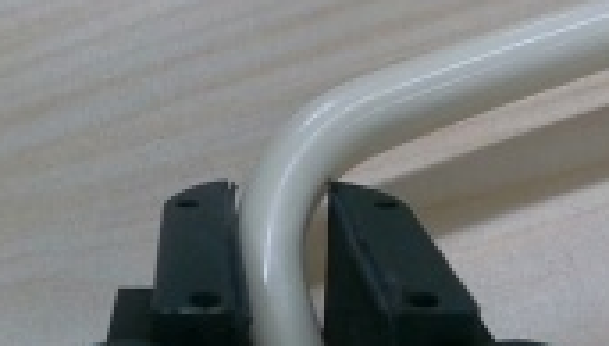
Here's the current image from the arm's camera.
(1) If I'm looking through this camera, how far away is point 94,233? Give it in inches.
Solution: 5.1
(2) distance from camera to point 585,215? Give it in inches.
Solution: 5.4
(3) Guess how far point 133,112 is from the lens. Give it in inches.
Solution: 5.6
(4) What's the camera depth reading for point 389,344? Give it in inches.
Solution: 3.0
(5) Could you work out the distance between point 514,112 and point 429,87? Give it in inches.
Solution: 1.8
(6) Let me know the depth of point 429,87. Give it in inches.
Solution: 4.3
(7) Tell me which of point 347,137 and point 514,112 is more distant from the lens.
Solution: point 514,112
